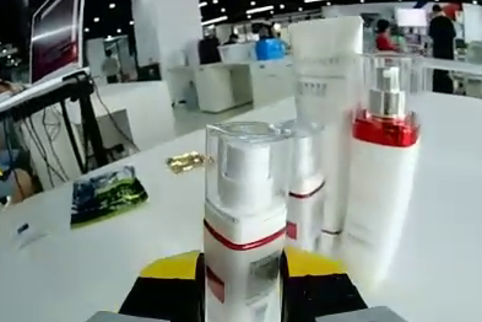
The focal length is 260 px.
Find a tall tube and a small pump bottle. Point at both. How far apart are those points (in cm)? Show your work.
Tall tube: pixel (328, 113), depth ≈ 15.3 cm
Small pump bottle: pixel (243, 242), depth ≈ 8.9 cm
Offset in the image plane ≈ 7.4 cm
Depth offset = 15.3 − 8.9 = 6.4 cm
Total distance = √(offset in the image plane² + depth offset²) = √(7.4² + 6.4²) = 9.8 cm
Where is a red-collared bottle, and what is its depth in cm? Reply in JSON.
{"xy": [382, 181], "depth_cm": 12.6}
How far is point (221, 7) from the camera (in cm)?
526.9
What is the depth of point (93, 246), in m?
0.24
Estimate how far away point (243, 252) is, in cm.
9.0
